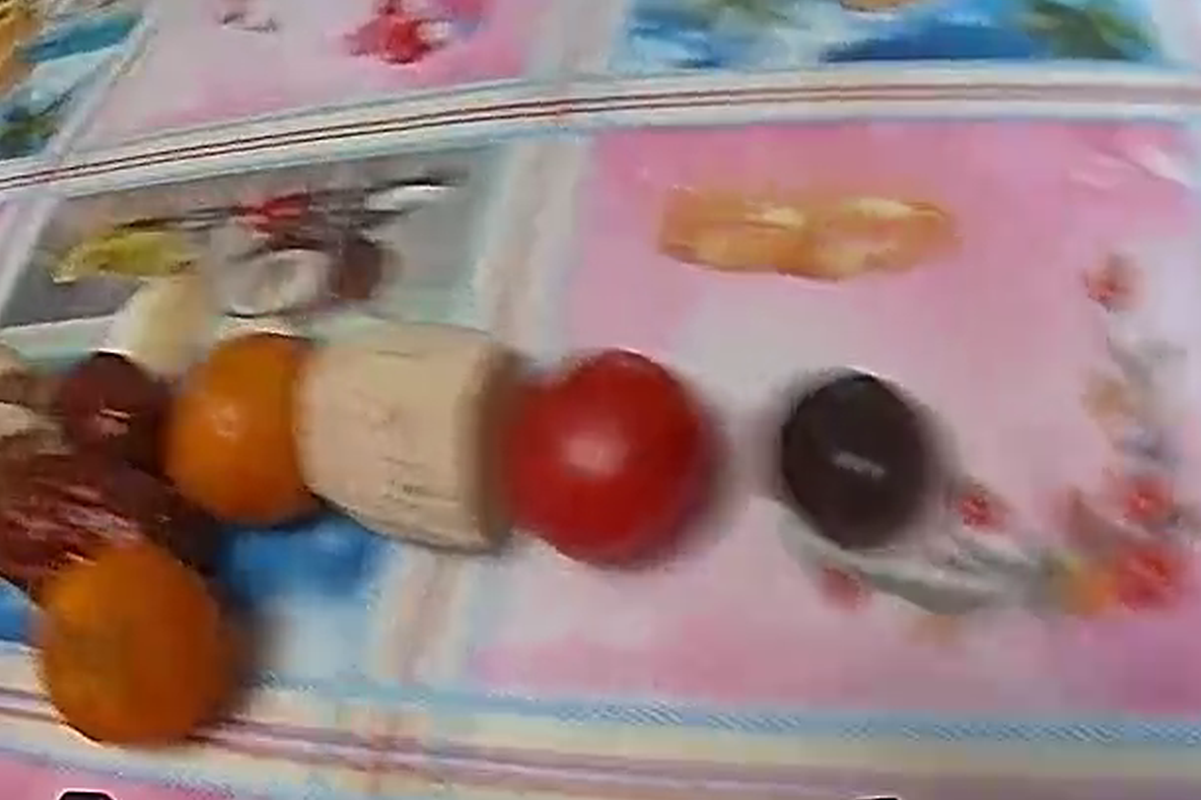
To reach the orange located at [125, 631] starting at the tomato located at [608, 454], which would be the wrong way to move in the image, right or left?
right

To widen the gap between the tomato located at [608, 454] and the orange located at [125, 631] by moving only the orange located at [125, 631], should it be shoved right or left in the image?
left

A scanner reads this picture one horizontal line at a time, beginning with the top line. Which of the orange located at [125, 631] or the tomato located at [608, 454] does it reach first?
the tomato

